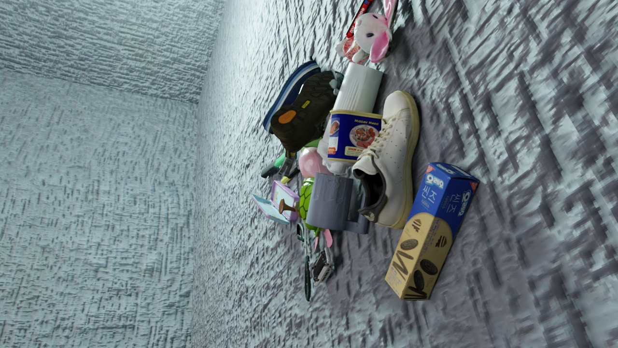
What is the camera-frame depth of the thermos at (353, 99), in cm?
91.2
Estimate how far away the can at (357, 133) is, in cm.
83.6
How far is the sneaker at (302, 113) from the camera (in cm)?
102.2
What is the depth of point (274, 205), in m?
1.268
